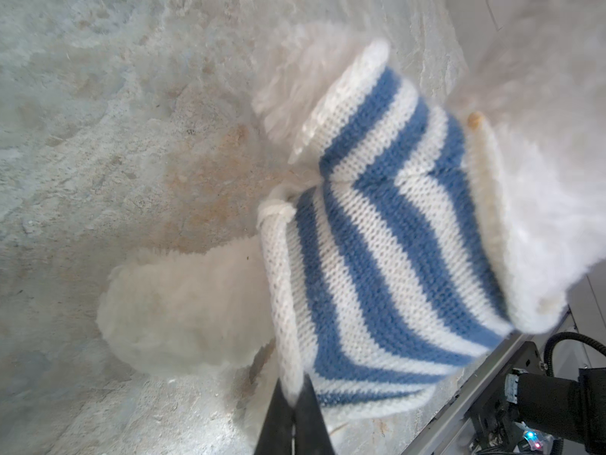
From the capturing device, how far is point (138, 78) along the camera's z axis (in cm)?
20.2

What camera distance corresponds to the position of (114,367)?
14.9 centimetres

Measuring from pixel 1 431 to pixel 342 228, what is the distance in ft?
0.655

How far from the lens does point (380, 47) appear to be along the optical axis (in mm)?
80

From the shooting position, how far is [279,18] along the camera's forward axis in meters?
0.303

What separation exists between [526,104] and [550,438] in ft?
1.658

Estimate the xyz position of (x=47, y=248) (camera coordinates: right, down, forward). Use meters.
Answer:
(-0.156, 0.012, 0.147)

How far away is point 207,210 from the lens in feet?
0.670

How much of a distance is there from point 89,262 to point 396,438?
30.5 cm

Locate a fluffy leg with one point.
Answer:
(186, 307)

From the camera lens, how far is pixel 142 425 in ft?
0.487

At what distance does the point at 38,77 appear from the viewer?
16.8 centimetres

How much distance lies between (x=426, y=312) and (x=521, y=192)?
0.043m

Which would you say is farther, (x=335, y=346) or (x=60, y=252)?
(x=60, y=252)

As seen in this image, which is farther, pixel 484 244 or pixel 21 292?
pixel 21 292

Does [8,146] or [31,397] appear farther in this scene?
[8,146]

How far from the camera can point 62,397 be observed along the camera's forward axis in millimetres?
134

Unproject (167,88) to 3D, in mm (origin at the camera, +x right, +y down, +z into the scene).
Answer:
(-113, -107, 212)
